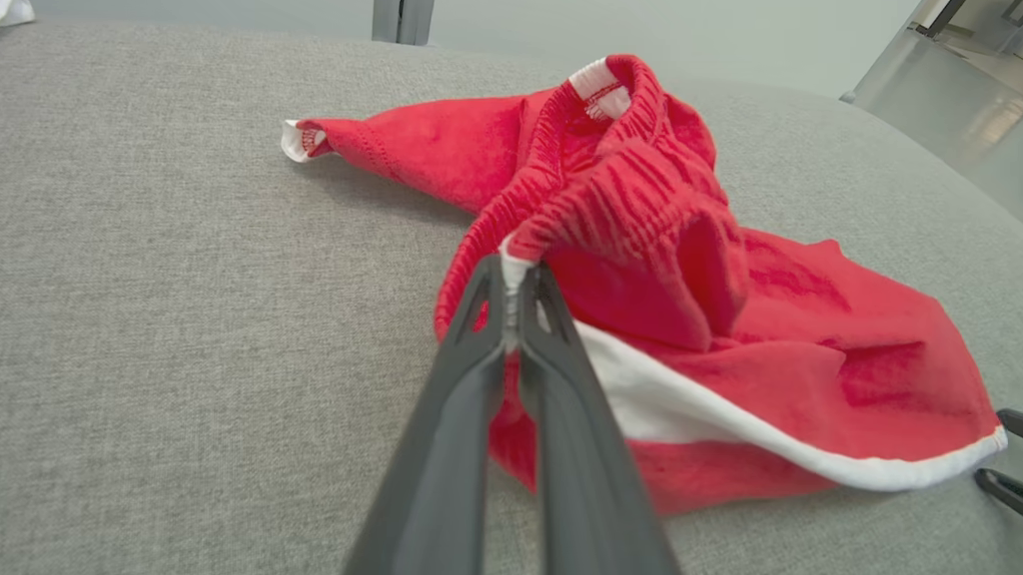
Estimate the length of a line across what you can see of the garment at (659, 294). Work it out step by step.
Real size: about 24.4 cm
Endpoints: (425, 104), (898, 489)
Size in the image = sqrt((898 - 425)^2 + (489 - 104)^2) = 610 px
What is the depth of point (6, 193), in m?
0.179
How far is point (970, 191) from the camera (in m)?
0.461
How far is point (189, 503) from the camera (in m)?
0.130
